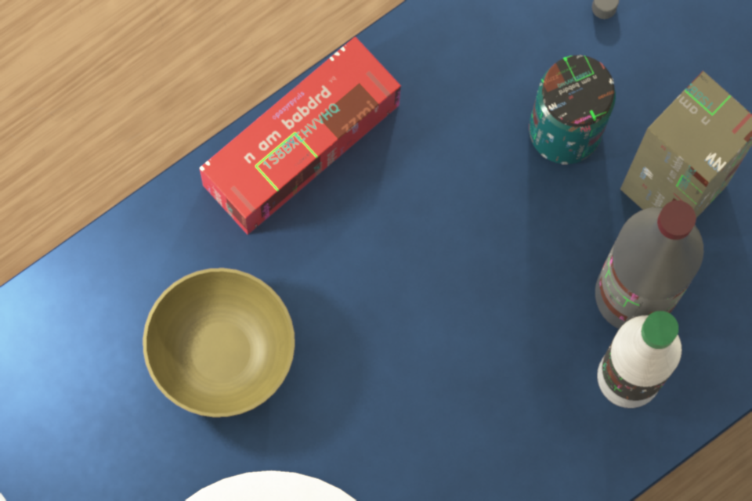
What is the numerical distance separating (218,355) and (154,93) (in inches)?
30.74

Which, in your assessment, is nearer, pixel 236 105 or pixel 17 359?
pixel 17 359

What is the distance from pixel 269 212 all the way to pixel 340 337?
0.444 ft

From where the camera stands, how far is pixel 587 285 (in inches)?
94.81

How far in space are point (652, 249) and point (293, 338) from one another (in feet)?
1.19

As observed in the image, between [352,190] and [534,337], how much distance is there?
223 millimetres

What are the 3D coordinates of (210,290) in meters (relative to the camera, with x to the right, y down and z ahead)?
(-0.155, 0.038, 2.377)

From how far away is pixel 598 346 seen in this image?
2395 millimetres

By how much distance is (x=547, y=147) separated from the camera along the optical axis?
2396 mm

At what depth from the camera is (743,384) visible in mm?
2389

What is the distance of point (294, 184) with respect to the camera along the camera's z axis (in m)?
2.38

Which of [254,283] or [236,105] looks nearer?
[254,283]

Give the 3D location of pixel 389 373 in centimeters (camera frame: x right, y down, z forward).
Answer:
(1.3, 11.5, 238.6)

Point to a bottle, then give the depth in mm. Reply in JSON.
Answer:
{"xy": [640, 359], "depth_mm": 2221}

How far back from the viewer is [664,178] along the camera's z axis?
229.6cm

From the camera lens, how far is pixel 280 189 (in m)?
2.36

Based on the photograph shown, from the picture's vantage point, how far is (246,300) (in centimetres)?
238.0
